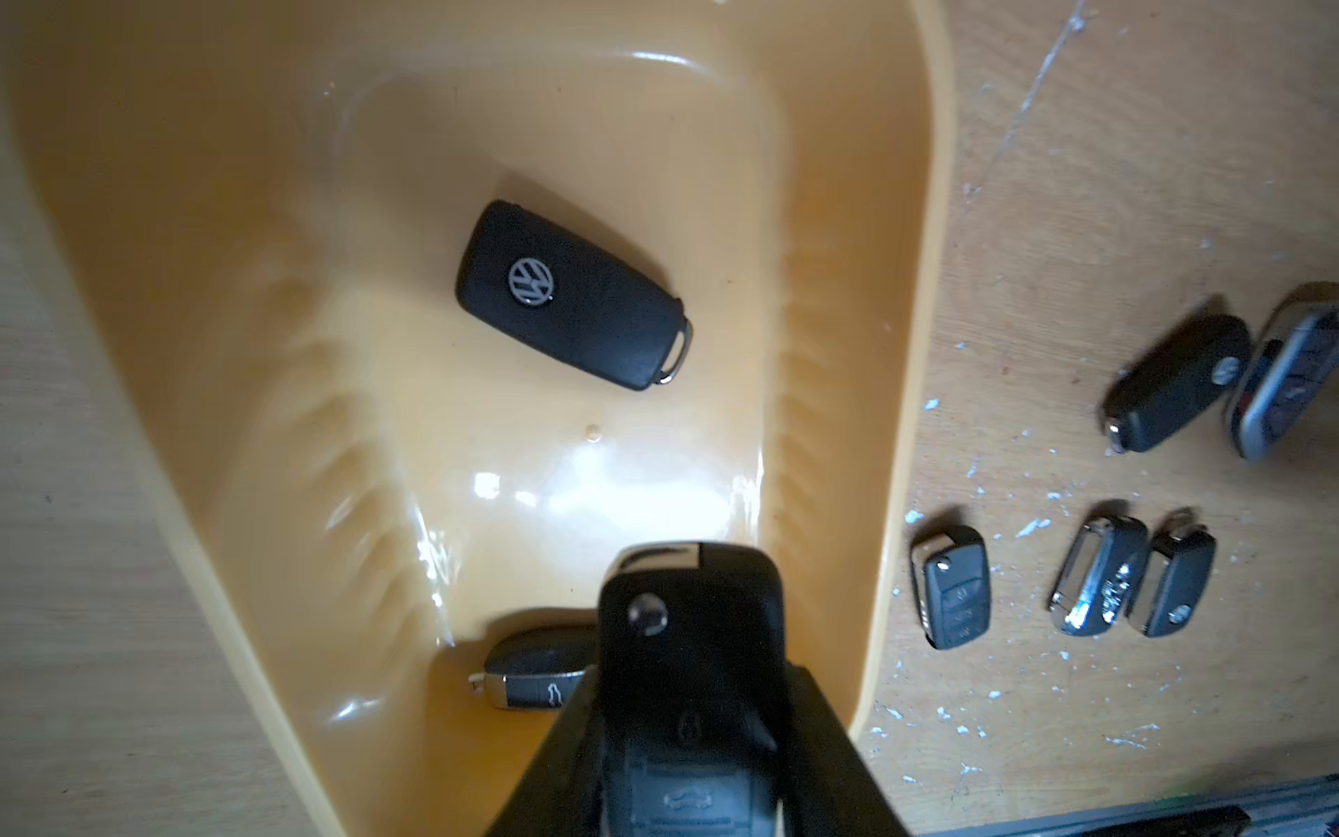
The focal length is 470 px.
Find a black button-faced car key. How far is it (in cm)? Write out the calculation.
Location: (950, 570)
Endpoints: (917, 594), (989, 580)
Size in the image = √((989 - 917)² + (594 - 580)²) = 73 px
Physical size ≈ 3.5 cm
Depth = focal length · physical size / size in the image = 470 · 3.5 / 73 = 22.5 cm
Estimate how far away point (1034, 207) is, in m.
0.184
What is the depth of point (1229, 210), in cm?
20.6
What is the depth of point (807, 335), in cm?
16.2
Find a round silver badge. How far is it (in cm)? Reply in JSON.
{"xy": [527, 277], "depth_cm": 13.4}
